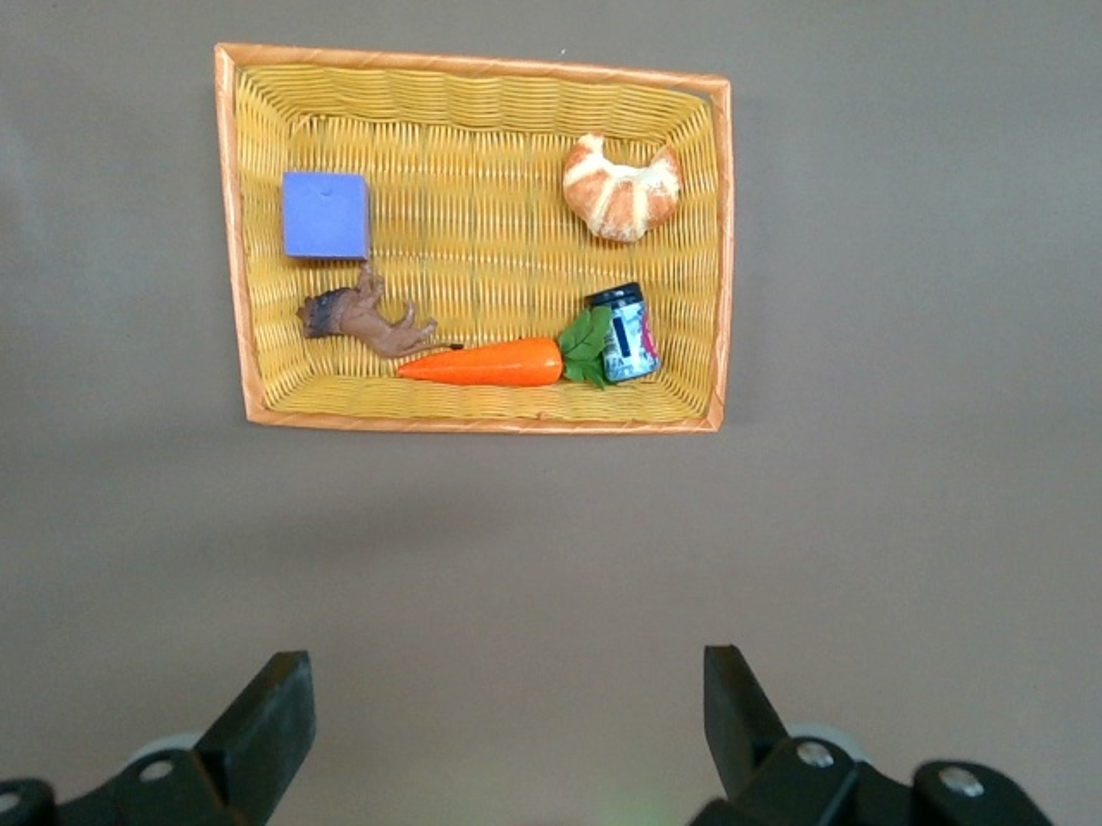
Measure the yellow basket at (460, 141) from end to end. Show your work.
Actual span ≈ 39.6 cm
Edge pixels: (227, 236), (732, 243)
Apparent span = sqrt((732 - 227)^2 + (243 - 236)^2) = 505 px
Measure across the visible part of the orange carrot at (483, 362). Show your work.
Actual span ≈ 13.4 cm
Edge pixels: (408, 362), (562, 362)
Apparent span = 562 - 408 = 154 px
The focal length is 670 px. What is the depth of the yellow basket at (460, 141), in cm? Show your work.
Depth = focal length * actual span / apparent span = 670 * 39.6 / 505 = 52.5 cm
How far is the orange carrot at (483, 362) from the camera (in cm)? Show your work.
Depth = focal length * actual span / apparent span = 670 * 13.4 / 154 = 58.3 cm
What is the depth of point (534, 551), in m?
0.632
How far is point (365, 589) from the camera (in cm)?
62.2
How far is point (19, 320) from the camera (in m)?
0.560
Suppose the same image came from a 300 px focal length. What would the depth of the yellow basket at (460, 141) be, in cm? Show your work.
Depth = focal length * actual span / apparent span = 300 * 39.6 / 505 = 23.5 cm
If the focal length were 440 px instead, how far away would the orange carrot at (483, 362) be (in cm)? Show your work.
Depth = focal length * actual span / apparent span = 440 * 13.4 / 154 = 38.3 cm
